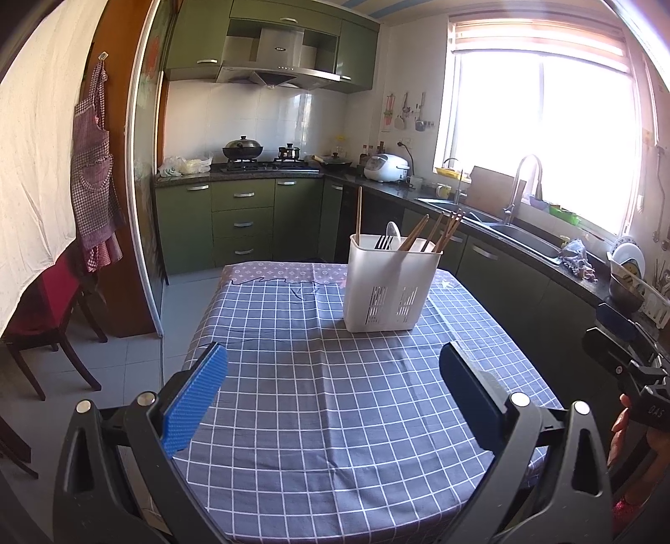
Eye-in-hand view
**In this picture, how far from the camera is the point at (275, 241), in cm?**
200.4 cm.

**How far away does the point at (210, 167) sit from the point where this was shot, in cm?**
I'd estimate 182.0 cm.

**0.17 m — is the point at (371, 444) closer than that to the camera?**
No

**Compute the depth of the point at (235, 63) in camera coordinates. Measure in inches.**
It's about 48.9 in away.

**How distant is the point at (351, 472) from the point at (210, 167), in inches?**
roughly 86.6 in

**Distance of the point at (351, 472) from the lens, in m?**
I'd estimate 0.220 m.

